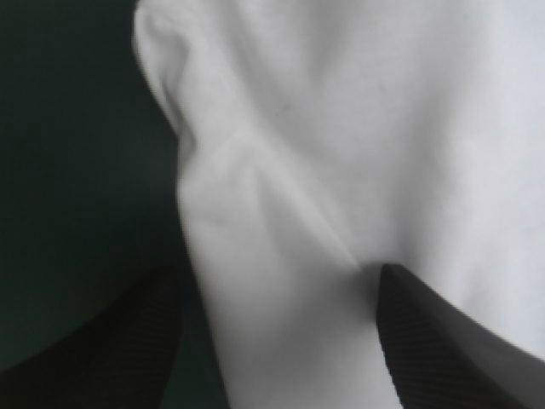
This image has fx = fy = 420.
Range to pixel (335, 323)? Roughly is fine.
13 centimetres
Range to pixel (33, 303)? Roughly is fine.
13 centimetres
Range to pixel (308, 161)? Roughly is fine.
12 centimetres
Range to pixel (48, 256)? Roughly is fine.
12 centimetres
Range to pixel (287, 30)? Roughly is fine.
12 centimetres
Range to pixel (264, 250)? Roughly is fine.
12 centimetres
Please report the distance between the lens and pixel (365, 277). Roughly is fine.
13 centimetres
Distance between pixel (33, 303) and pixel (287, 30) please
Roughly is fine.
11 centimetres
